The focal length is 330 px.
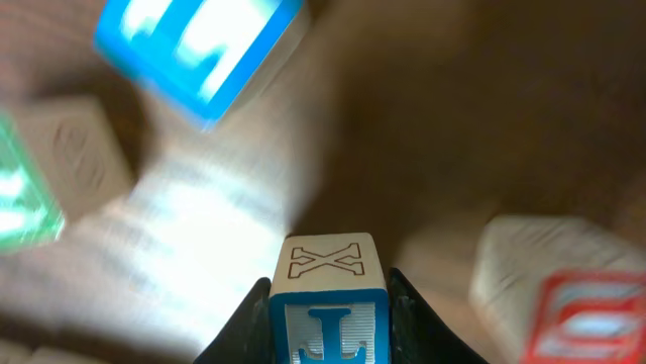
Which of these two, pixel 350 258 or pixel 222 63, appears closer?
pixel 222 63

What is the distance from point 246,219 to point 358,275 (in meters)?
0.042

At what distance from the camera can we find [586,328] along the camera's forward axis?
0.080 metres

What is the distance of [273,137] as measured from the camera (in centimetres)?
9.9

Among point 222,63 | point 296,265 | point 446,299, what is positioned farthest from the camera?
point 446,299

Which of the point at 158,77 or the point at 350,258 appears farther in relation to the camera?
the point at 350,258

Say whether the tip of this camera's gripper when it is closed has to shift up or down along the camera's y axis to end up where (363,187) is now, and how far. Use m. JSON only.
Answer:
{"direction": "up", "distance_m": 0.033}

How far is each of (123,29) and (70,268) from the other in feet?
0.305

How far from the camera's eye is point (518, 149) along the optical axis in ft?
0.322

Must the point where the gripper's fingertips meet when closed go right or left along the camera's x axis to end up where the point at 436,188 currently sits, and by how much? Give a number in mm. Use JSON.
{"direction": "right", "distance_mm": 37}

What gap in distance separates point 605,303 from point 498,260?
0.081 ft

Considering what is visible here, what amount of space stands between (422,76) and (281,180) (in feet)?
0.169

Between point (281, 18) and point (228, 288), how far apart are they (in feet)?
0.295

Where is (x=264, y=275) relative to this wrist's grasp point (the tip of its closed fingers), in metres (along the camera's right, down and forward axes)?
(-0.019, -0.002, 0.018)

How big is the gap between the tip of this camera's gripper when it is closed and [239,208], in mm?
38

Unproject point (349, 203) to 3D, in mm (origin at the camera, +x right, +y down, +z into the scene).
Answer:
(10, 7, 104)

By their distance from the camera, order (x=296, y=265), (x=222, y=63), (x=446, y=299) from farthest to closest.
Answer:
(x=446, y=299), (x=296, y=265), (x=222, y=63)

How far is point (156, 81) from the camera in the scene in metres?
0.066

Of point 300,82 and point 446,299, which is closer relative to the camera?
point 300,82

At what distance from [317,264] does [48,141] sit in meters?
0.076

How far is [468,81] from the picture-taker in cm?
9.3

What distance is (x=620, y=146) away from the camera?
0.097 metres

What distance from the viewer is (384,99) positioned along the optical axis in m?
0.095

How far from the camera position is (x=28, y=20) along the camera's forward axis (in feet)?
0.297

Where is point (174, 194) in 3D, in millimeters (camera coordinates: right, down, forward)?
(-47, 5, 105)

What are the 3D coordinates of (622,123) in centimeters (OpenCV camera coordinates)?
(8.9, -1.7, 9.5)

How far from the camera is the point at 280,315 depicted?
0.257 feet
